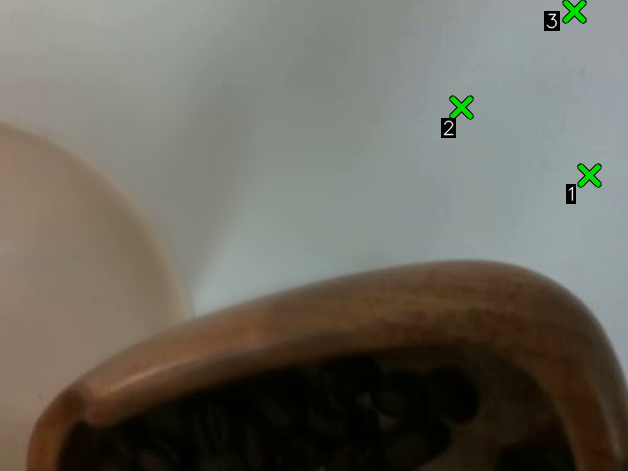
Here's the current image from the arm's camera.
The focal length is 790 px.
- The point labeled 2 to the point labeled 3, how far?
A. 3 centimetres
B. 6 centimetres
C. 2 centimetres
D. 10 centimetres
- B. 6 centimetres
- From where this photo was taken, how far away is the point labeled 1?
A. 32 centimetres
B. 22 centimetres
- A. 32 centimetres
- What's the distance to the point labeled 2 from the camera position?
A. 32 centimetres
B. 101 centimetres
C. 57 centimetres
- A. 32 centimetres
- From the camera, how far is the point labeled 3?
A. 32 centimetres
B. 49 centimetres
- A. 32 centimetres
